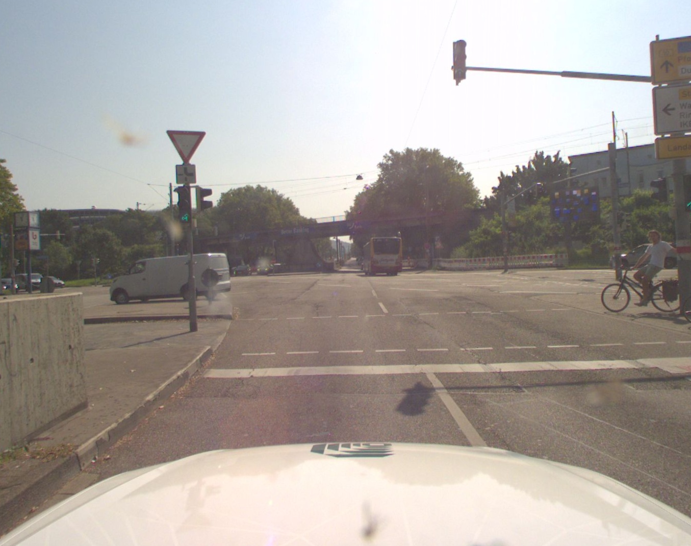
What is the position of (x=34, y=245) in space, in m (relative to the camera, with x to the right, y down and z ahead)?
(-19.66, -1.74, 31.21)

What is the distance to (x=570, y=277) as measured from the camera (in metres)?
26.3

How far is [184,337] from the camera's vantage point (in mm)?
10291

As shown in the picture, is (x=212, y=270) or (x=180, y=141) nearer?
(x=180, y=141)

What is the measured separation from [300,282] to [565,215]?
25.8 meters

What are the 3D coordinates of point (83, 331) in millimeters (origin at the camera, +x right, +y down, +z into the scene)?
(-2407, 534, 4574)

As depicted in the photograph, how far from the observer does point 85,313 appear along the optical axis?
467cm

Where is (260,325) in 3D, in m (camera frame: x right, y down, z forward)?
(-2.02, 1.22, 11.78)

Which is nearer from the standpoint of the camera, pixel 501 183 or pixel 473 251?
pixel 473 251

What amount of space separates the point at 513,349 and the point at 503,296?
32.2ft

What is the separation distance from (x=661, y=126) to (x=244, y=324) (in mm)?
10436

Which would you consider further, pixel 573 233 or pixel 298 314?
pixel 573 233

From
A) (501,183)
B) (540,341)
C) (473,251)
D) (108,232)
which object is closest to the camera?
(540,341)

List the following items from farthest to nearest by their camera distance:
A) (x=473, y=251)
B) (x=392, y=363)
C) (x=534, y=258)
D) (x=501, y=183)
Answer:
(x=501, y=183) > (x=473, y=251) > (x=534, y=258) > (x=392, y=363)

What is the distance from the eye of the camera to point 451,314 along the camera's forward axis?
12.7m

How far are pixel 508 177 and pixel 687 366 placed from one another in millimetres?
68393

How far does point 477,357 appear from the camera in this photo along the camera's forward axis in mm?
7331

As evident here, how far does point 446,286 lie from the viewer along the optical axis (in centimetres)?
2395

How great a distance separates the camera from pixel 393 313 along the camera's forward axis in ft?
44.8

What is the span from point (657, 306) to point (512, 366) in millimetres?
7067

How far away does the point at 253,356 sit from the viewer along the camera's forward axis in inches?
311

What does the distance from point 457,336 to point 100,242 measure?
3096 inches

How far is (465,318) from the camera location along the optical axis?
11796 mm
